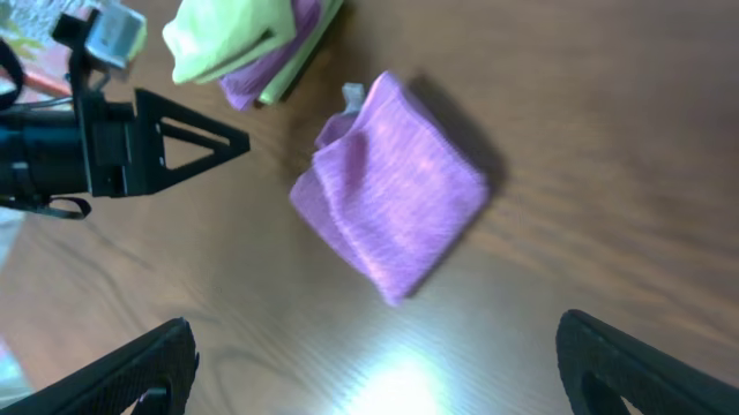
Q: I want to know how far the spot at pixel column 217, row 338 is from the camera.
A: About 405 mm.
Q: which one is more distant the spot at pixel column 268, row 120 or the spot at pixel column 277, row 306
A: The spot at pixel column 268, row 120 is further away.
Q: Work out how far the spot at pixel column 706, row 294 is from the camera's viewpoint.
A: Roughly 227 mm from the viewpoint.
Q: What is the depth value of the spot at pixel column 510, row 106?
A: That's 310 mm.
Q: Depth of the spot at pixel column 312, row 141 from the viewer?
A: About 404 mm from the camera.
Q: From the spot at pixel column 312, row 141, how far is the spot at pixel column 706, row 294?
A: My estimate is 343 mm.
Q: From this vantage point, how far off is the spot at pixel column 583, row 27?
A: Around 298 mm.
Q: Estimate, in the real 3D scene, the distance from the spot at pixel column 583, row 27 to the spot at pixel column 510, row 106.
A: The distance is about 82 mm.
